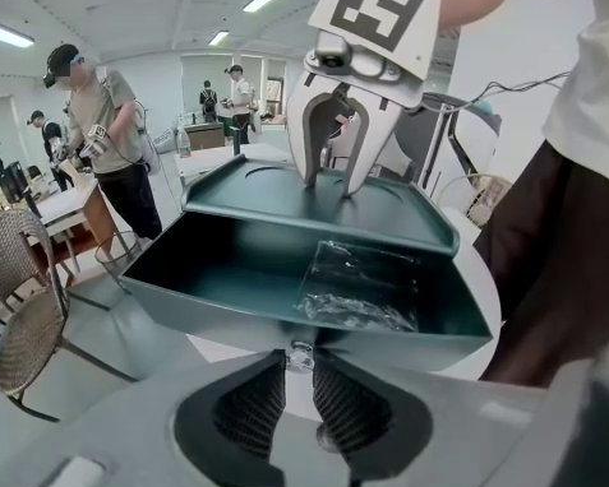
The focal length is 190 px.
Assess if the surface at (323, 102) is at a larger distance from the camera than the surface at (450, 182). True or false?
false
Who's closer to the camera, the surface at (436, 247) or the surface at (238, 134)?
the surface at (436, 247)
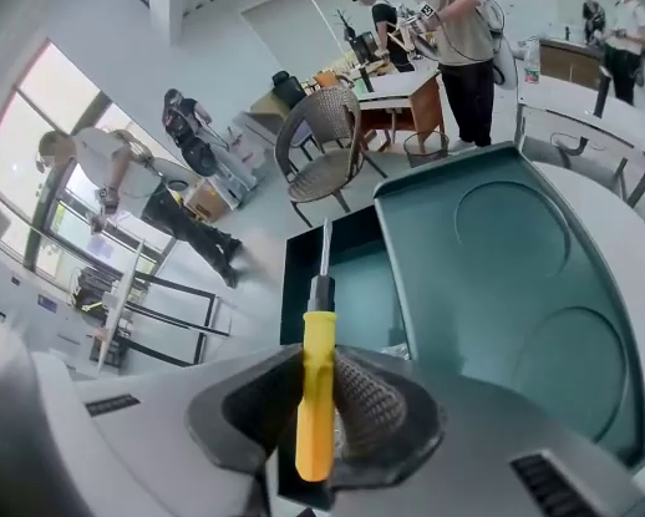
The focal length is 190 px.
Assess if the surface at (216, 115) is at a larger distance from the camera than the screwdriver @ (316, 378). True or false?
true
Who's closer to the camera, the surface at (255, 196) or the surface at (365, 177)?
the surface at (365, 177)
